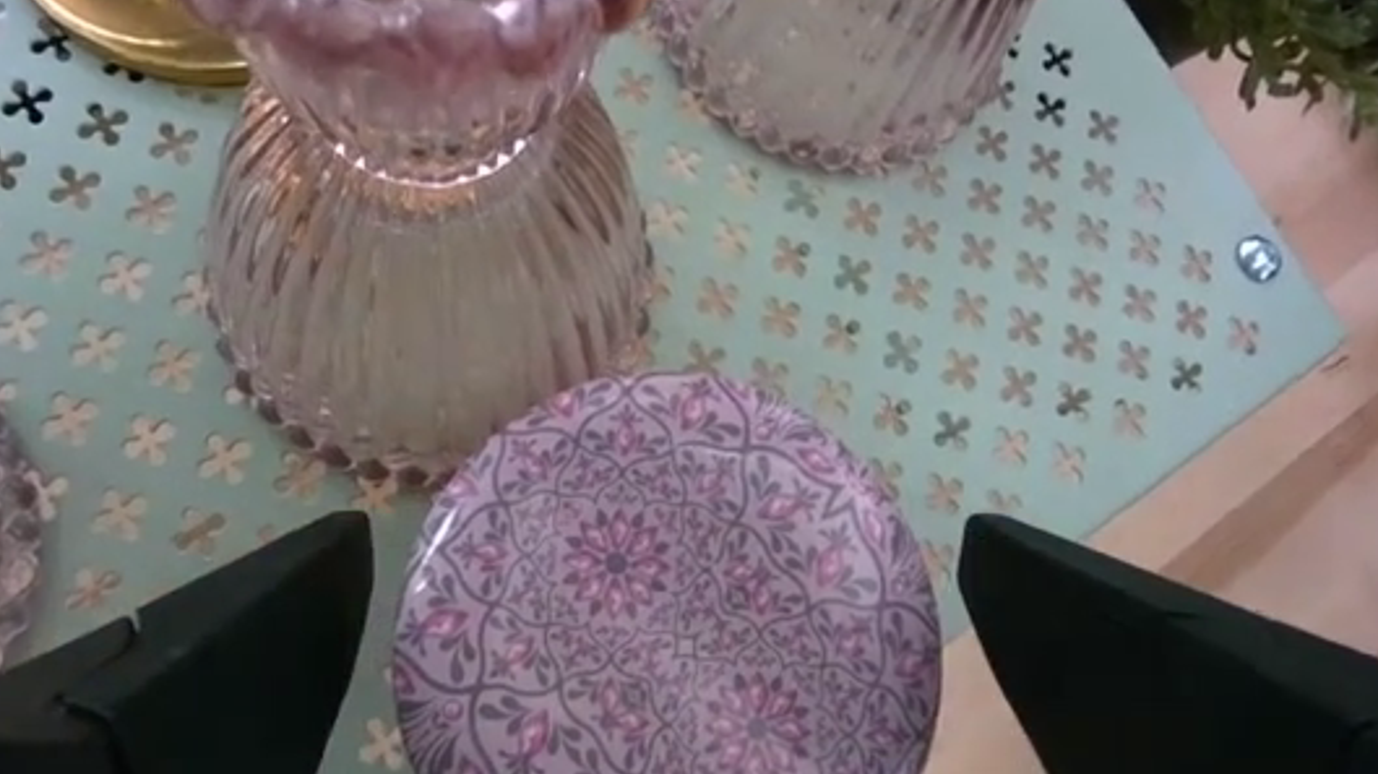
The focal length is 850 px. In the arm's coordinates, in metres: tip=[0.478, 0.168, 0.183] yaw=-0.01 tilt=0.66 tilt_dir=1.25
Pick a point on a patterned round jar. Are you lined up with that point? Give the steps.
Patterned round jar: pixel (668, 655)
Spot straight below the gripper: (673, 548)
Error right in the picture ≈ -0.008 m
Error up in the picture ≈ -0.013 m
Picture right, in the arm's axes = (cos(yaw), sin(yaw)) = (cos(-0.01), sin(-0.01)) = (1.000, -0.010)
Picture up, in the arm's axes = (-sin(yaw), cos(yaw)) = (0.010, 1.000)
Move = error right × picture right + error up × picture up = -0.008 × (1.000, -0.010) + (-0.013) × (0.010, 1.000) = (-0.008, -0.013) m
Goal = tip + move = (0.478, 0.168) + (-0.008, -0.013) = (0.470, 0.155) m
Distance to move = √((-0.008)² + (-0.013)²) = 0.015 m
Lined up (within 0.02 m)? 0.015 < 0.02, so yes
